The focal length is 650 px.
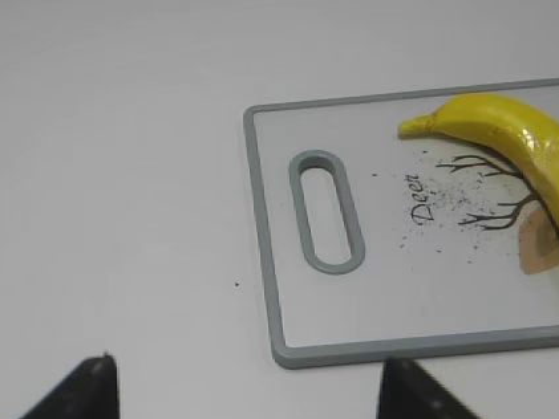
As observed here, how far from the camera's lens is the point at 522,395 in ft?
1.196

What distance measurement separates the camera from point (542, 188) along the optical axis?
1.433 feet

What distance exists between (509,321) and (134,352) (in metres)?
0.220

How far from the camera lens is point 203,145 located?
49.7cm

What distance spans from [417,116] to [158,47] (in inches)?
9.33

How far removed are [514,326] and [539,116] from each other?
15.3cm

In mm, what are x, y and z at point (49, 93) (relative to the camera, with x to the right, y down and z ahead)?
(-192, -97, 540)

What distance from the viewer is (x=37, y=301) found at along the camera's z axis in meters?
0.403

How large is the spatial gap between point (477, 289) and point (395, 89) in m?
0.201

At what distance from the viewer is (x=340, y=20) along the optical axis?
1.980 feet

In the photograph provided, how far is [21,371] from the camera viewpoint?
0.371 m

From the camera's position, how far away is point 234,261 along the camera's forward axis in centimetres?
42.4

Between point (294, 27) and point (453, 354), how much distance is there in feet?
1.121

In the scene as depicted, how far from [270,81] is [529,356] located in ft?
0.963

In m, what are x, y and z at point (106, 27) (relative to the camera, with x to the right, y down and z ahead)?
(-0.160, -0.169, 0.604)

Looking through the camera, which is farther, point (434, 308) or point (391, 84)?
point (391, 84)

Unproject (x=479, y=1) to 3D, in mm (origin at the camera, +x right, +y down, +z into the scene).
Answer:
(181, -188, 619)

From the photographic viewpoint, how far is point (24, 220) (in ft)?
1.468

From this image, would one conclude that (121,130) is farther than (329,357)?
Yes

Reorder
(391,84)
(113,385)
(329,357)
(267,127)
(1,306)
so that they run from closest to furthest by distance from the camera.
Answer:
(113,385) → (329,357) → (1,306) → (267,127) → (391,84)

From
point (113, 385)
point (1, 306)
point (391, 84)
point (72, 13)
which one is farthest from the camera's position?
point (72, 13)

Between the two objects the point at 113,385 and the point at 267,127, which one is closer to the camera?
the point at 113,385

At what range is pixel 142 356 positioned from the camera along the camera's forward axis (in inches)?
14.88
